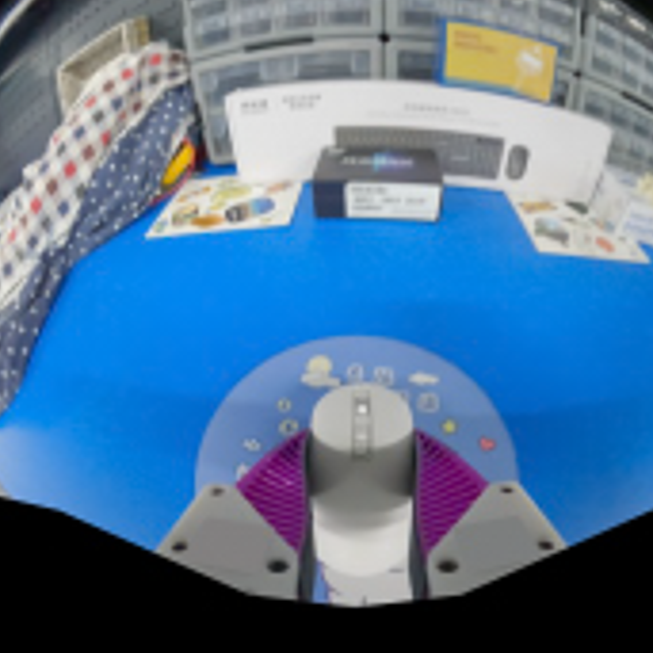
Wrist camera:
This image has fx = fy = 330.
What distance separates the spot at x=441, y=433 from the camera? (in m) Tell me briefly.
In camera coordinates, the spot at x=441, y=433 has a depth of 0.209 metres.
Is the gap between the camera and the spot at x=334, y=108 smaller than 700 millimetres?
yes
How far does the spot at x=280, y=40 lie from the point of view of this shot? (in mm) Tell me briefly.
Seen from the camera, the spot at x=280, y=40 lies at a depth of 320 millimetres.
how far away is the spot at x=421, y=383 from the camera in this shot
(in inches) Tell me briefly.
From where the picture was taken, the spot at x=421, y=383 is about 9.2 inches away.
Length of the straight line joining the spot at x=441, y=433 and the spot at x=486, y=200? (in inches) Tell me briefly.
Taking depth into account, the spot at x=441, y=433 and the spot at x=486, y=200 are 12.7 inches apart.
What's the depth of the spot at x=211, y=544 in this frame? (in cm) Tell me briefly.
Measured from the camera, the spot at x=211, y=544 is 7.0 centimetres away.
